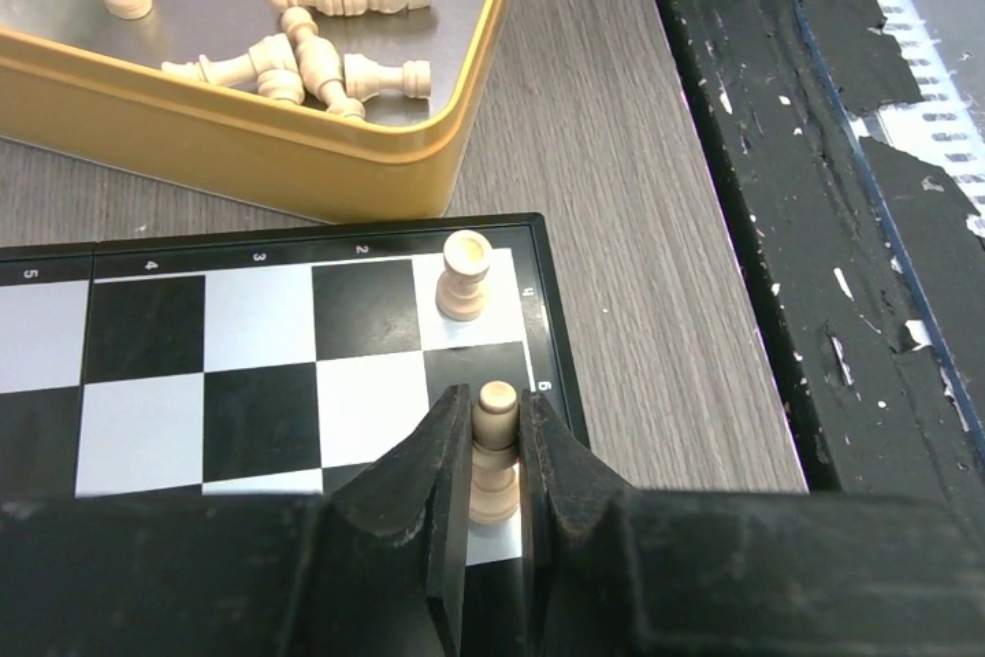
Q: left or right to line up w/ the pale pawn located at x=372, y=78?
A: left
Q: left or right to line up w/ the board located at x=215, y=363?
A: left
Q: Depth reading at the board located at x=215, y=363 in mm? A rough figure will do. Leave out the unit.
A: 172
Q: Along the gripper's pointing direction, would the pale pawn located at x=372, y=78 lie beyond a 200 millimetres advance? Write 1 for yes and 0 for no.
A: 0
